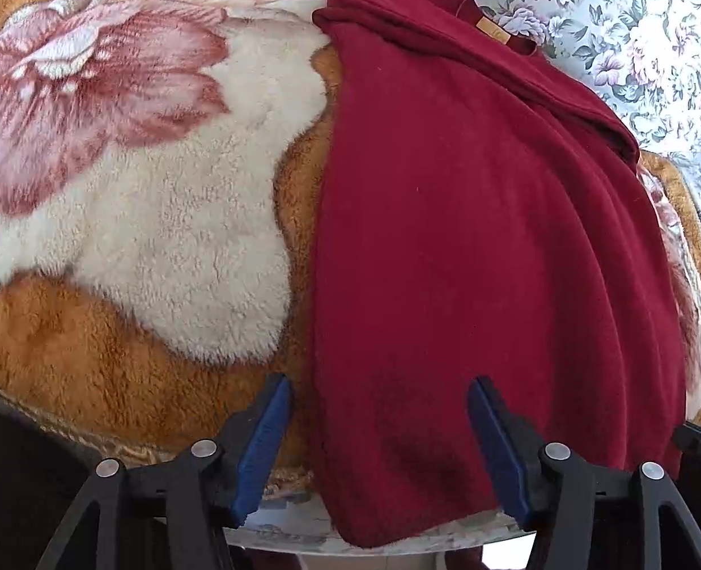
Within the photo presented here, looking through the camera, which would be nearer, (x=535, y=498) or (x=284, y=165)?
(x=535, y=498)

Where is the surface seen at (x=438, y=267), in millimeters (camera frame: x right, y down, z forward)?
(39, -8, 150)

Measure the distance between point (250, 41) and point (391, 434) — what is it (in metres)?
0.245

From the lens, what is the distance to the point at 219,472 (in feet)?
0.227

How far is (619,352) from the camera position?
142 mm

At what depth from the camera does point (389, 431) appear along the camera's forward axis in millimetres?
120

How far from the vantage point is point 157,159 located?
0.130 meters

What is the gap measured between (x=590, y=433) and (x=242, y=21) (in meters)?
0.340

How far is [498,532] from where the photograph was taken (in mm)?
166

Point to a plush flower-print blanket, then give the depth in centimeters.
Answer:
[100,167], 11.9 centimeters

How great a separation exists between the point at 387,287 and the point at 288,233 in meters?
0.046

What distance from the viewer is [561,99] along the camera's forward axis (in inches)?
10.05

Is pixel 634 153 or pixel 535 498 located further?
pixel 634 153

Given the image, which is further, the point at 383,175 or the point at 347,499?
the point at 383,175

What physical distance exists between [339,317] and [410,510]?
8.0cm

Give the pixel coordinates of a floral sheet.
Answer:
(637,14)

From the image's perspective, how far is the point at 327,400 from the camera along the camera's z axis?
11.6cm

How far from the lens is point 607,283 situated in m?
0.179

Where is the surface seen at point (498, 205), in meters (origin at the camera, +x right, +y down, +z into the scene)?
(0.081, -0.045, 0.178)
